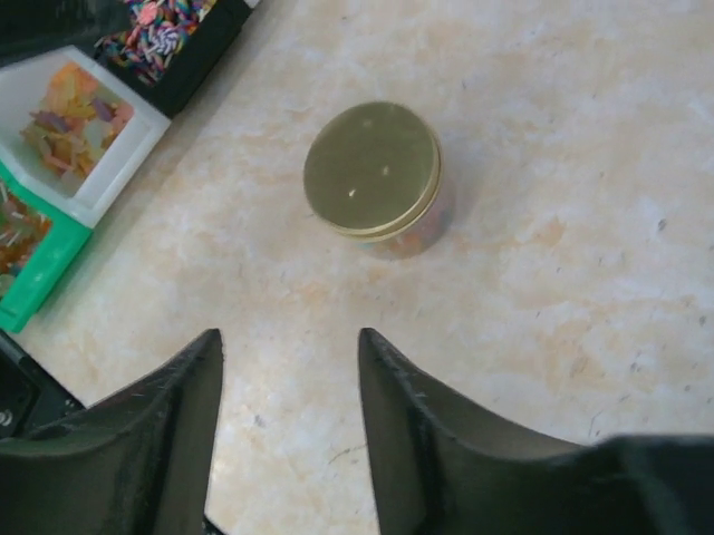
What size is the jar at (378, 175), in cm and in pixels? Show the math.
Real size ≈ 10.7 cm
Endpoints: (323, 129), (445, 230)
Size in the image = √((445 - 323)² + (230 - 129)²) = 158 px
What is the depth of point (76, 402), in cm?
42.5
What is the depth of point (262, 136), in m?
0.411
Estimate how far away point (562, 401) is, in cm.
27.0
